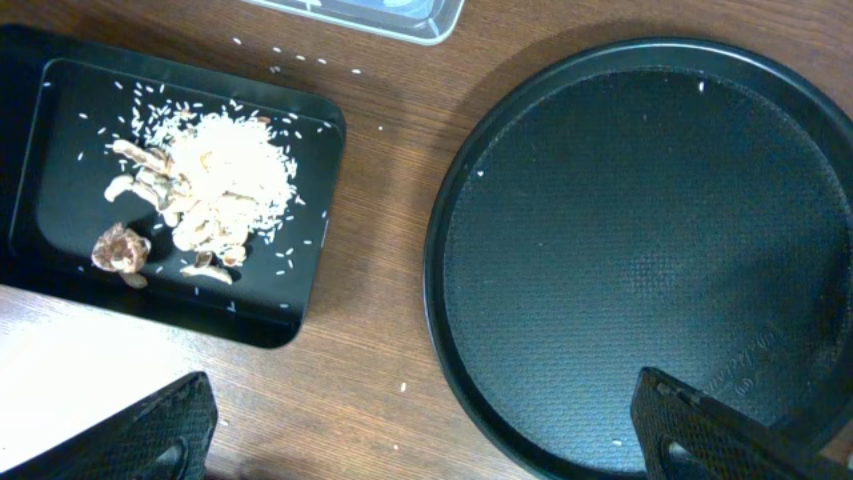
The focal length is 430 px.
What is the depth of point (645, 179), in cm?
34.6
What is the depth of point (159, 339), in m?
0.356
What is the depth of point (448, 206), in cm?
34.0
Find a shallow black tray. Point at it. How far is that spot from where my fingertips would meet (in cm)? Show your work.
Where the fingertips would meet: pixel (422, 394), depth ≈ 9.5 cm
Shallow black tray: pixel (60, 72), depth ≈ 34.6 cm
Ahead = object depth − fingertip depth = 34.6 − 9.5 = 25.1 cm
Right of the fingertips ≈ -29.5 cm
Down from the fingertips ≈ -17.0 cm
Straight-line distance = √(ahead² + right² + down²) = √(25.1² + (-29.5)² + (-17.0)²) = 42.3 cm
